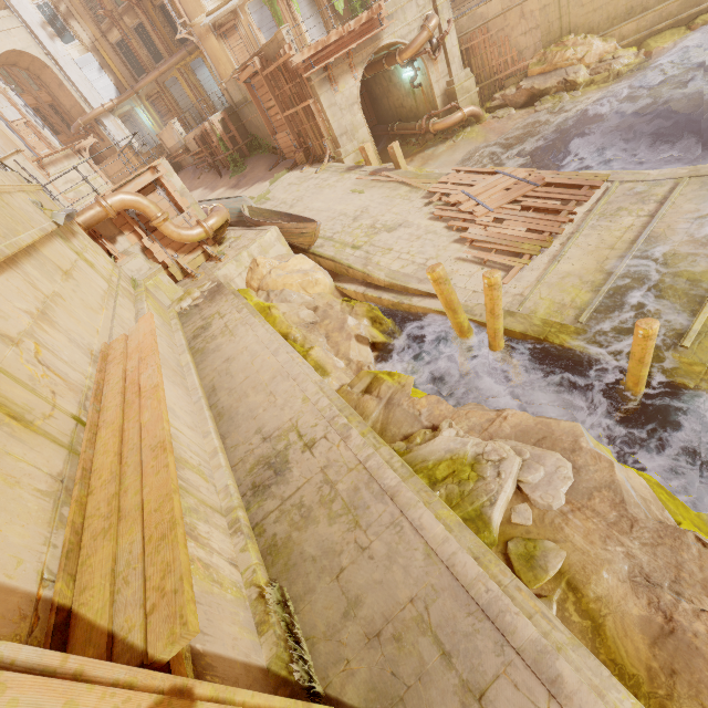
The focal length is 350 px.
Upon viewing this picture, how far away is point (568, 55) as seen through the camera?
55.8 ft

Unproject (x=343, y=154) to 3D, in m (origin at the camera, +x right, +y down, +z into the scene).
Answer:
(-0.53, -10.10, 17.91)

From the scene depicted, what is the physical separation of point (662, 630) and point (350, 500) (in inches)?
115

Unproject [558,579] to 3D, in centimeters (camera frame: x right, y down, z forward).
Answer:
(210, 232, 365)

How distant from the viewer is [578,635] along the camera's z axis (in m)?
3.28

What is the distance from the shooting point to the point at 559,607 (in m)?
3.49

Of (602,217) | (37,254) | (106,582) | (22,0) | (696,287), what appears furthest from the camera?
(22,0)

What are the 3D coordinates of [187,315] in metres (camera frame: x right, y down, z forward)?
(-4.68, -1.07, 9.95)

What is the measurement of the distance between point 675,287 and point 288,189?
16.3 m

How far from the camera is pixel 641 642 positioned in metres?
3.08

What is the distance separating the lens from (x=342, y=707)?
253 centimetres

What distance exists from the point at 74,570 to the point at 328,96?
19.8 metres

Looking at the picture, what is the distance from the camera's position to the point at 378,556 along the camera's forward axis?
314 centimetres

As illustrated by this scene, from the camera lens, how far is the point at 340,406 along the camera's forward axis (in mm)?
5305

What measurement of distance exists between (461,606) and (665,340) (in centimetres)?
655

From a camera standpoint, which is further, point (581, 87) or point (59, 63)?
point (59, 63)

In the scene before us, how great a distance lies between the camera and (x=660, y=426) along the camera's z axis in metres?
6.36

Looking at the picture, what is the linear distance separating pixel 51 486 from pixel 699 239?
11.5m

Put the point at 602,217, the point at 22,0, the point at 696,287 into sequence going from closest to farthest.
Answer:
the point at 696,287, the point at 602,217, the point at 22,0

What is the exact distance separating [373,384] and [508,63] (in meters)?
20.3

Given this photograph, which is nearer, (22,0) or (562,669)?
(562,669)

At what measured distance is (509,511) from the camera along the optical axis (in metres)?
4.34

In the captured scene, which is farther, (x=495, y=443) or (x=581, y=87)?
(x=581, y=87)
